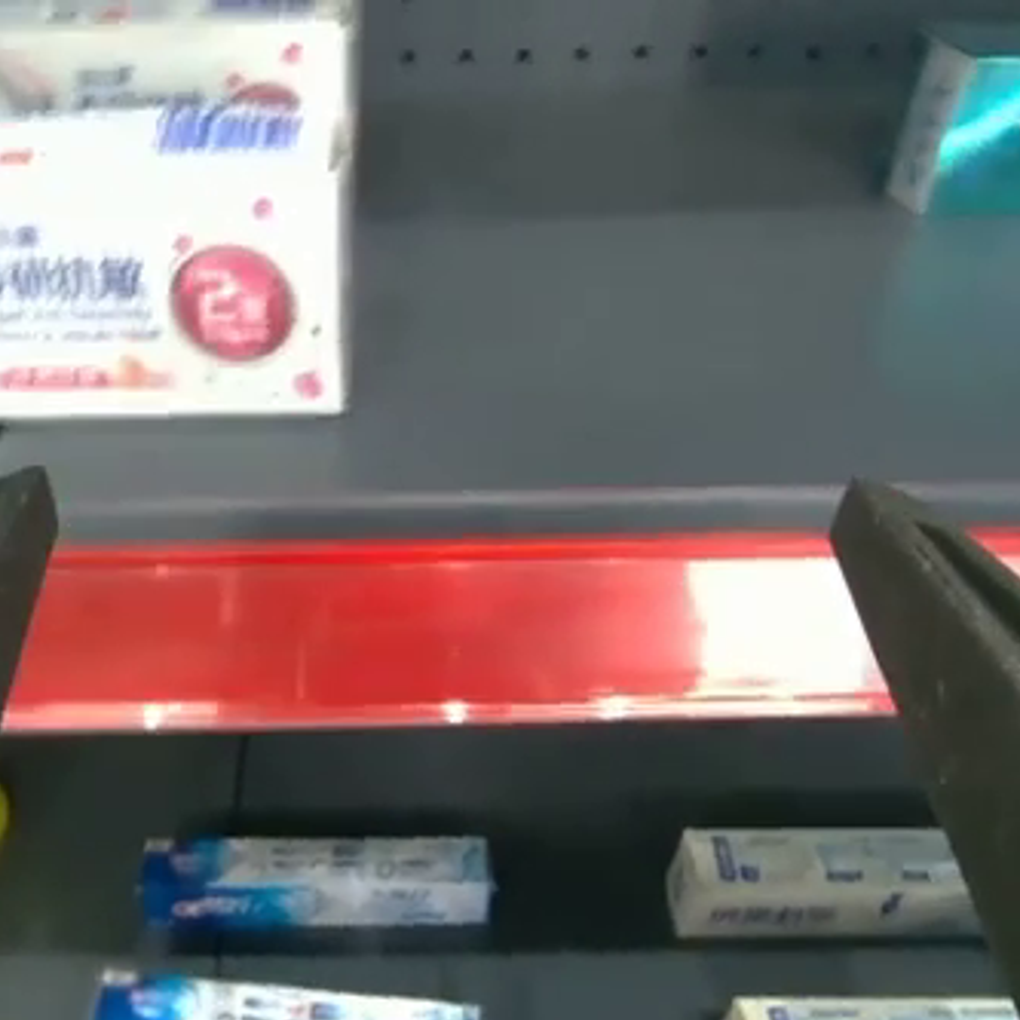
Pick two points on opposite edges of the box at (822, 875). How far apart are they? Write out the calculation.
Physical size ≈ 6.0 cm
Edges: (822, 831), (822, 935)
Apparent size = 935 − 831 = 104 px
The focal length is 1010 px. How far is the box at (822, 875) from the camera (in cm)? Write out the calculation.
Distance = focal length × physical size / apparent size = 1010 × 6.0 / 104 = 58.3 cm
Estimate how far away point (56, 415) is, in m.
0.253
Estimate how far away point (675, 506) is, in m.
0.218
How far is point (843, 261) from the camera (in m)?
0.304
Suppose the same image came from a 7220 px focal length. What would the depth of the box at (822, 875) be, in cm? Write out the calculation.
Distance = focal length × physical size / apparent size = 7220 × 6.0 / 104 = 416.5 cm
